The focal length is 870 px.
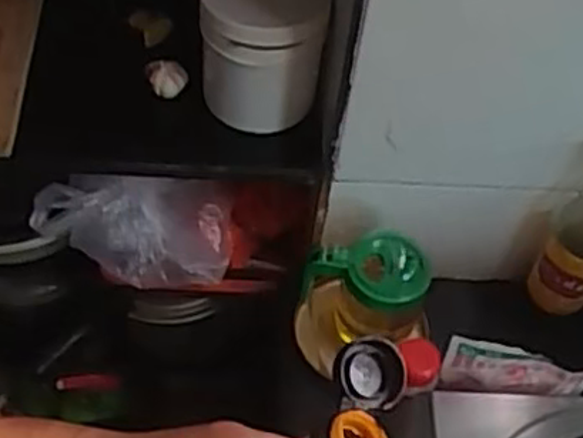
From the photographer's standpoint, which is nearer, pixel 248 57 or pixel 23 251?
pixel 248 57

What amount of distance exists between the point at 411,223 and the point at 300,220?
0.14 meters

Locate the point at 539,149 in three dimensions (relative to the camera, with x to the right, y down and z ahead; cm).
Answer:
(24.4, -6.9, 87.1)

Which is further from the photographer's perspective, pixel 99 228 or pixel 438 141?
pixel 99 228

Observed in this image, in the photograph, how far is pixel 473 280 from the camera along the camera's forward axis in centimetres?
103.0

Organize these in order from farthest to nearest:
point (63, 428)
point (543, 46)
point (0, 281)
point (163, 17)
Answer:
point (0, 281), point (163, 17), point (543, 46), point (63, 428)

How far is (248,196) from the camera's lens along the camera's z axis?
101.6cm

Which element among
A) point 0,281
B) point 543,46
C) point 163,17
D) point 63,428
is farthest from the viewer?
point 0,281

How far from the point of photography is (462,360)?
2.663 feet

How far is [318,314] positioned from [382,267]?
0.13m

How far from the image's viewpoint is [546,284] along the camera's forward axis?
3.076 ft

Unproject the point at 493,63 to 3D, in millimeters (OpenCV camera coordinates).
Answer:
(189, -145, 824)

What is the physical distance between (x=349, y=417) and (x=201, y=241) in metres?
0.67

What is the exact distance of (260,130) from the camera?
93.7cm

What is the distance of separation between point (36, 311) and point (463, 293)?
2.044 ft

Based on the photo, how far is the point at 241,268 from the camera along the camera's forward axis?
3.442 feet

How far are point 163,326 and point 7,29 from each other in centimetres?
45.5

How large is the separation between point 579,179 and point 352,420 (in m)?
0.58

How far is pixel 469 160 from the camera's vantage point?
34.87 inches

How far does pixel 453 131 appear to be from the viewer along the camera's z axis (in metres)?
0.87

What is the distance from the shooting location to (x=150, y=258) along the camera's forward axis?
3.313 ft

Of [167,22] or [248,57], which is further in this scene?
[167,22]

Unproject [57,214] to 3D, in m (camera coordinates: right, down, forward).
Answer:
(-0.274, -0.005, 1.014)
